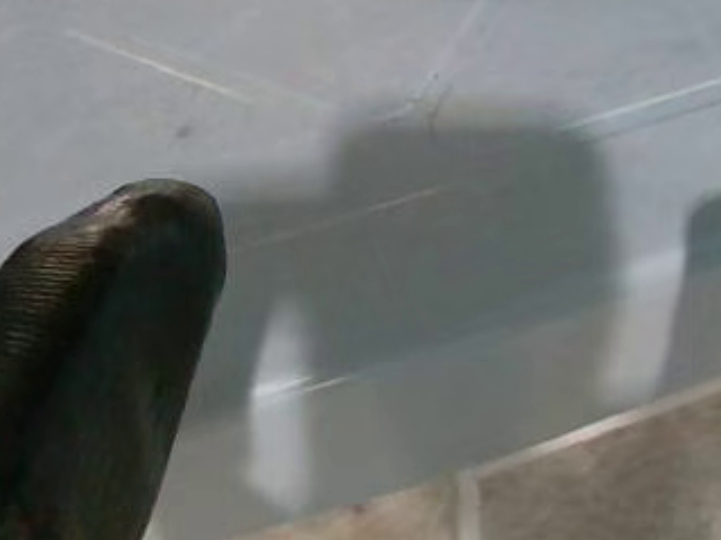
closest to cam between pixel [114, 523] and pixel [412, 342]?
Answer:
pixel [114, 523]
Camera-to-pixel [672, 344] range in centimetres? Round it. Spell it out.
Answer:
sixteen centimetres
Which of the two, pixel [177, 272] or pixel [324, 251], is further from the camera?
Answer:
pixel [324, 251]
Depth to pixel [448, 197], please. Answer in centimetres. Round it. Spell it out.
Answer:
seventeen centimetres
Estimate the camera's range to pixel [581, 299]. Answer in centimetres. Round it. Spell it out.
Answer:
fifteen centimetres
